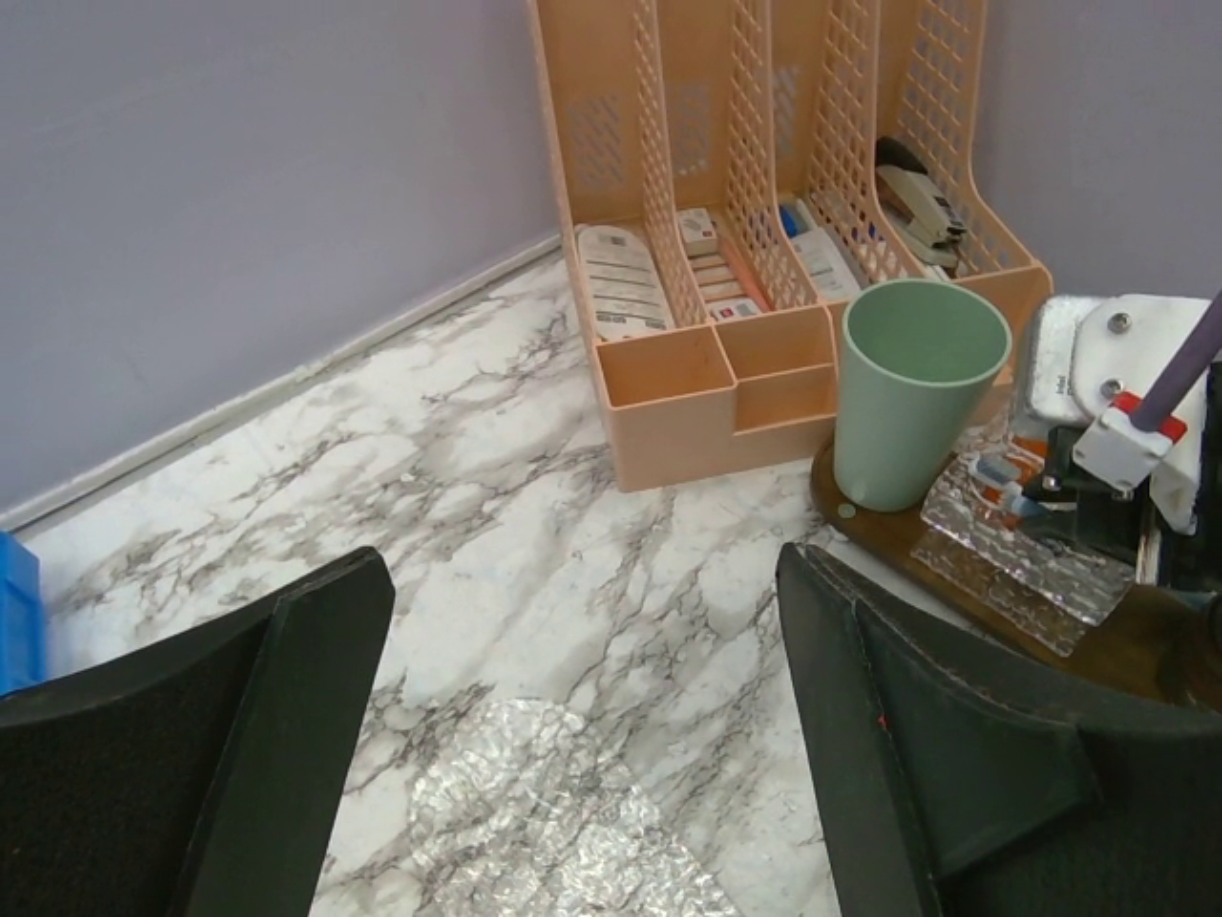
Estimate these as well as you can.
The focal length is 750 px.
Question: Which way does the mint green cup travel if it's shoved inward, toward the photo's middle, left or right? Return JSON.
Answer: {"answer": "left"}

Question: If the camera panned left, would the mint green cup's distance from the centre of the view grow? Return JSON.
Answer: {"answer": "yes"}

